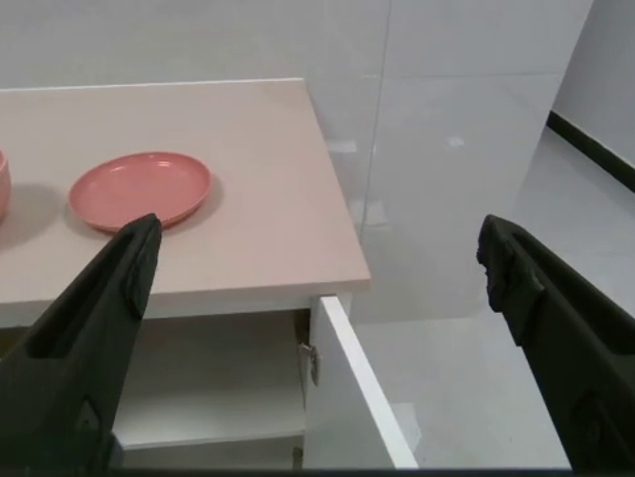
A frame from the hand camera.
<question>How much extra depth does the pink plate @ 140,188 have over the cabinet door @ 355,391?</question>
<answer>Roughly 16.2 cm farther from the camera.</answer>
<question>How much extra depth does the point at 363,162 have over the point at 303,35?</question>
<answer>Roughly 21.3 cm farther from the camera.</answer>
<question>How much extra depth does the point at 622,243 have over the point at 487,437?</question>
<answer>Roughly 55.6 cm farther from the camera.</answer>
<question>How much extra depth does the point at 520,107 have over the point at 189,146?</question>
<answer>Roughly 37.7 cm farther from the camera.</answer>
